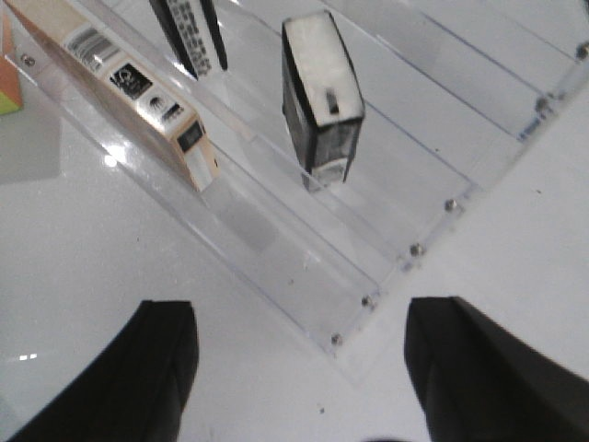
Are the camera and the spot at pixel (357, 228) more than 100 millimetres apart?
Yes
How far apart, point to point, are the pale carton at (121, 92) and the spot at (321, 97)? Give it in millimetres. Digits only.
131
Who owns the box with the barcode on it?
I can't tell from the photo who owns it.
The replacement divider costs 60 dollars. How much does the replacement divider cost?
60 dollars
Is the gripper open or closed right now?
The gripper is open, with a gap between its two dark fingers.
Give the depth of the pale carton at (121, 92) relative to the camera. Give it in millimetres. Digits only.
258
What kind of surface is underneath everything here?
A smooth, pale grey surface
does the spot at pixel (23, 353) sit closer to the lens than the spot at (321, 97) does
No
